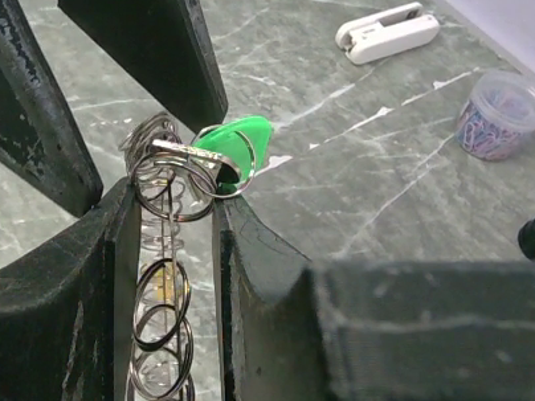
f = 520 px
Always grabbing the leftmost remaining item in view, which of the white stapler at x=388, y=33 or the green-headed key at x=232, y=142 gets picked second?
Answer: the white stapler
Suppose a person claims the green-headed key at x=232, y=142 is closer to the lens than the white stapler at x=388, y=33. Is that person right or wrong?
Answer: right
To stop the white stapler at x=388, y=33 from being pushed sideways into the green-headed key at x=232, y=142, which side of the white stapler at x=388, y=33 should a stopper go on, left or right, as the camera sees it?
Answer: left
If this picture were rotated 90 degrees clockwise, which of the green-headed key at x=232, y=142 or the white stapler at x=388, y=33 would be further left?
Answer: the green-headed key
